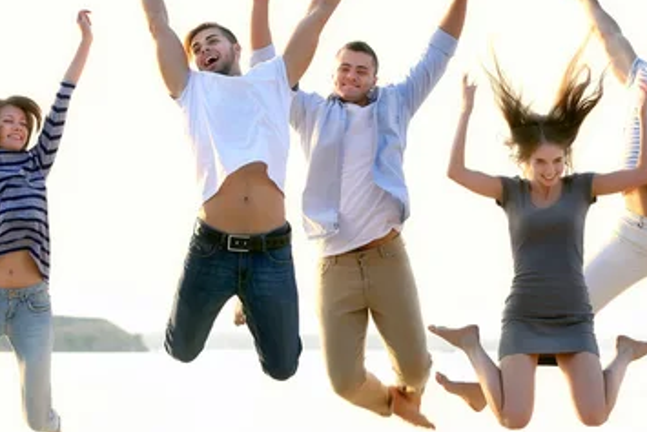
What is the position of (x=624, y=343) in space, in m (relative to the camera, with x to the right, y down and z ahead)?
(1.91, 0.81, 8.71)

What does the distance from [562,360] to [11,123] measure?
11.9 ft

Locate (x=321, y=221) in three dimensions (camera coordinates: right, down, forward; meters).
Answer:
(-0.01, 0.03, 8.62)

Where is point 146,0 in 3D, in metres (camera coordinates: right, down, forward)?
(-1.07, -1.30, 8.38)

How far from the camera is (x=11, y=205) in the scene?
8.25m

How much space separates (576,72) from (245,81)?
2084 millimetres

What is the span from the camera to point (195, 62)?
8567mm

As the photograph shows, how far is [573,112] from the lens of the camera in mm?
8363

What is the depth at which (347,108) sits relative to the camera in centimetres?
872

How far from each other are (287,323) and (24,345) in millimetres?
1574

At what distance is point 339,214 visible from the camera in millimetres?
8657

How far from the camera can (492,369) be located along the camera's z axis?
8.25m

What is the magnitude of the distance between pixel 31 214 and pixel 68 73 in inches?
36.1

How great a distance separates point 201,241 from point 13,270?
1121 mm

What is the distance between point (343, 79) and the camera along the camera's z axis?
344 inches

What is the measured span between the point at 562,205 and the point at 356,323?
1522 millimetres

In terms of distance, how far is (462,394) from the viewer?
8.54 m

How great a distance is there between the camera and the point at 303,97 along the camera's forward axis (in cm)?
882
